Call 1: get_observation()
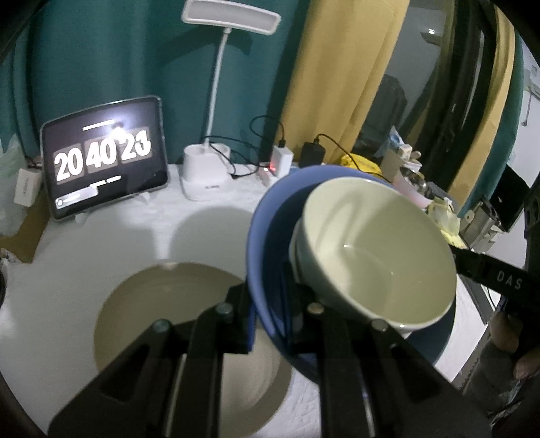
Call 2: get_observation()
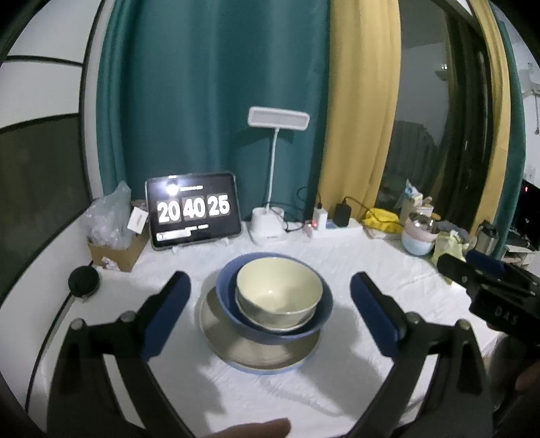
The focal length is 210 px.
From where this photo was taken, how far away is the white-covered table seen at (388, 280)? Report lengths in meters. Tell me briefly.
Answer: I'd say 0.427 metres.
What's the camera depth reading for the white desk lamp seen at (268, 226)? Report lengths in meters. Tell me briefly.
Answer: Maybe 0.571 metres.
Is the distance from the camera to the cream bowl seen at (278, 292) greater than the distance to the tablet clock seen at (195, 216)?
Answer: No
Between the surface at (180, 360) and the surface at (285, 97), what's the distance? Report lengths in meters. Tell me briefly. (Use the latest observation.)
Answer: It's about 0.624 metres.
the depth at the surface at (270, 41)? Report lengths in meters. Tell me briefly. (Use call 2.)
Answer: Roughly 0.397 metres from the viewpoint.
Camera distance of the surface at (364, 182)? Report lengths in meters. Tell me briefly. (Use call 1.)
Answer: Close to 0.149 metres.
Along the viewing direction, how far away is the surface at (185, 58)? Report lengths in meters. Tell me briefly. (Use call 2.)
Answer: Roughly 0.386 metres from the viewpoint.
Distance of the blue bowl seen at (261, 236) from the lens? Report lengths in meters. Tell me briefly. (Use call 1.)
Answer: About 0.115 metres.
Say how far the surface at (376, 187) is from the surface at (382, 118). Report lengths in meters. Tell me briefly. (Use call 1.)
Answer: ~1.233 metres
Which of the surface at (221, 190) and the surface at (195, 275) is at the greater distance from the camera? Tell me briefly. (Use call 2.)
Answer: the surface at (221, 190)
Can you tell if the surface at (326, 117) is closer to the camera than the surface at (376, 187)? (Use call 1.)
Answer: No
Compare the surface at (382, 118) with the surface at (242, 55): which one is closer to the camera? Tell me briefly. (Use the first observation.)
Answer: That would be the surface at (242, 55).
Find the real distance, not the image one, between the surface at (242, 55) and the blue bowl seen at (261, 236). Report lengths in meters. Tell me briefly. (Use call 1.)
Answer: Close to 0.359 metres.
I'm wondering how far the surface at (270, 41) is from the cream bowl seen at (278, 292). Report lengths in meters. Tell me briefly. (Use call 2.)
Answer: I'd say 0.587 metres.
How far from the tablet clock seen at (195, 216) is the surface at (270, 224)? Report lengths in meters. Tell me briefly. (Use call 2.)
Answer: It comes to 0.204 metres.
